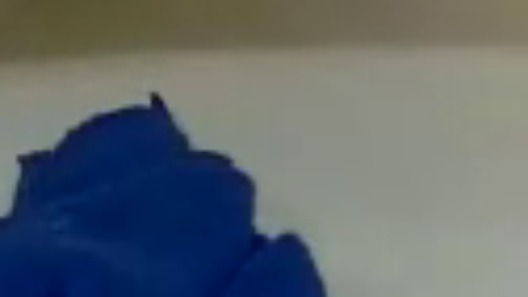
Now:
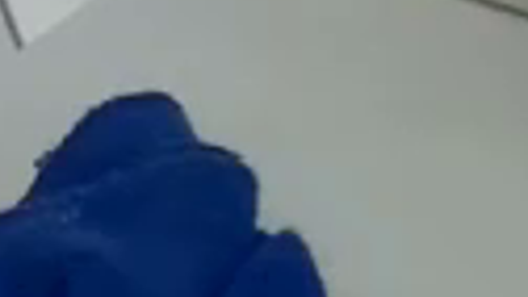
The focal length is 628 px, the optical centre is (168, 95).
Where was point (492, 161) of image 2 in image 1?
out of view
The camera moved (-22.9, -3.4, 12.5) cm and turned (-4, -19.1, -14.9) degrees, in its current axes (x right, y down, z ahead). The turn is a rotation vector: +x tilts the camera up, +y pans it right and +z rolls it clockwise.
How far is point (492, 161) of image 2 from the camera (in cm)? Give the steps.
Match in image 1: out of view, so can't triangulate
Depth by eye ≈ 16.0 cm
